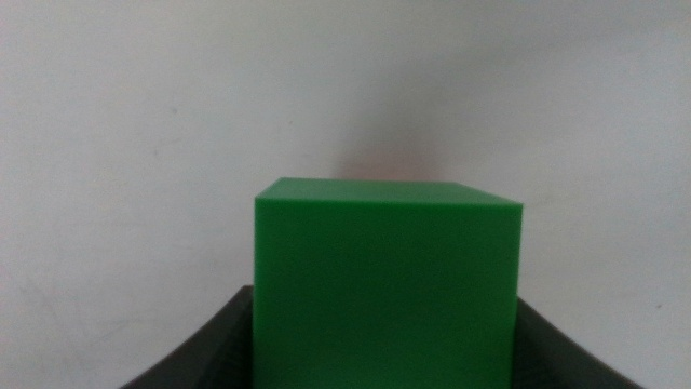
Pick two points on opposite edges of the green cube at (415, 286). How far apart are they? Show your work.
Physical span ≈ 5.5 cm
Opposite edges: (255, 283), (517, 288)
Apparent span = √((517 - 255)² + (288 - 283)²) = 262 px
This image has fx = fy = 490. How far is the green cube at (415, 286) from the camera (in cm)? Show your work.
Depth = focal length × physical span / apparent span = 490 × 5.5 / 262 = 10.3 cm
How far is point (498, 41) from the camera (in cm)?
20.2
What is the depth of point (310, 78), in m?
0.202
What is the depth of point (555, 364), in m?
0.082
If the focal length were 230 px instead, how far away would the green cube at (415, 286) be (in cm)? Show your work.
Depth = focal length × physical span / apparent span = 230 × 5.5 / 262 = 4.8 cm
